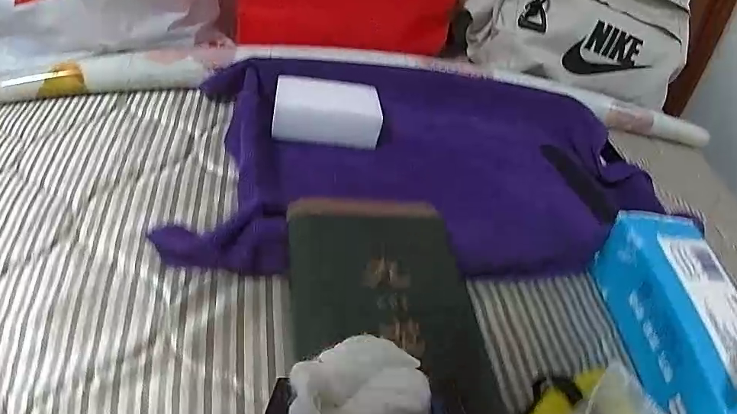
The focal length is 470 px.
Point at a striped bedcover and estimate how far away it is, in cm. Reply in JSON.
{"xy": [29, 361], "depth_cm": 20.0}
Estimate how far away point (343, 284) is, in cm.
19.1
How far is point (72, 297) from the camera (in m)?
0.229
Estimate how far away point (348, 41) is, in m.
0.446
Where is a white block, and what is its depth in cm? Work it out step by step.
Location: (313, 110)
Endpoints: (273, 107), (381, 117)
Span in the image = √((381 − 273)² + (117 − 107)²) = 108 px
Real span ≈ 8.0 cm
Distance = focal length × real span / span in the image = 470 × 8.0 / 108 = 34.8 cm
